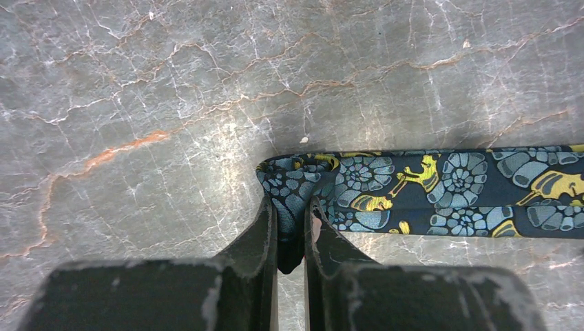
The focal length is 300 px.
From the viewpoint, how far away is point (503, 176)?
0.565ft

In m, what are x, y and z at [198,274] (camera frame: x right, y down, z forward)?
(-0.011, 0.012, 0.033)

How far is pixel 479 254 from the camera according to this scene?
197mm

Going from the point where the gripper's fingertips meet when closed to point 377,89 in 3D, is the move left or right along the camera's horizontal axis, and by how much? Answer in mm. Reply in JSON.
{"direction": "right", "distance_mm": 49}

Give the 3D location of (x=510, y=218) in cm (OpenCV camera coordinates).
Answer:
(12.9, 3.1, 17.8)

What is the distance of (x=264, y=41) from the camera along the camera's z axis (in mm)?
163

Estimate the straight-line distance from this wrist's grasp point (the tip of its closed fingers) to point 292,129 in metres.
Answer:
0.047

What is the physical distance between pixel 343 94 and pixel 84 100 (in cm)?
14.7

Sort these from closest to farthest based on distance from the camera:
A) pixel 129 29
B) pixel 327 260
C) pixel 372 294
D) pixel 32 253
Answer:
pixel 372 294, pixel 327 260, pixel 129 29, pixel 32 253

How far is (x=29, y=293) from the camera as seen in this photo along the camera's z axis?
19.1 cm

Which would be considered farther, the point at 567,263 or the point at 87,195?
the point at 567,263

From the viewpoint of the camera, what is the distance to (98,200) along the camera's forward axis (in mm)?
179

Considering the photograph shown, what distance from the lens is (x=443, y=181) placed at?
0.172 meters

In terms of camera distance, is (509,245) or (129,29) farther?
(509,245)

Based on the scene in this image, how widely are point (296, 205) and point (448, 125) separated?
0.371ft

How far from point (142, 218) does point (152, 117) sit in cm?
6.2

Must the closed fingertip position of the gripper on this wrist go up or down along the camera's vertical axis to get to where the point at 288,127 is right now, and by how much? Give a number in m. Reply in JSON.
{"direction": "up", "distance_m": 0.041}

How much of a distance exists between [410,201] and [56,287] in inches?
6.64

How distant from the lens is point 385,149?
0.179 m

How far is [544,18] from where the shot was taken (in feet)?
0.544

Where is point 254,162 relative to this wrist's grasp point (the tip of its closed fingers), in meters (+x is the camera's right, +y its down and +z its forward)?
(-0.023, -0.021, 0.028)

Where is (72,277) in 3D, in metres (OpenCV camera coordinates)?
(-0.026, 0.013, 0.034)

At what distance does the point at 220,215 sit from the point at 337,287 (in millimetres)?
160

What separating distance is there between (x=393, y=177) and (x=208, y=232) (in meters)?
0.117

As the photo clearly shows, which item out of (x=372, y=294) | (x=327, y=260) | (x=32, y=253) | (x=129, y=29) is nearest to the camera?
(x=372, y=294)

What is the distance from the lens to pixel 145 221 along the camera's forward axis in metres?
0.183

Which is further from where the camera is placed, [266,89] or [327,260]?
[266,89]
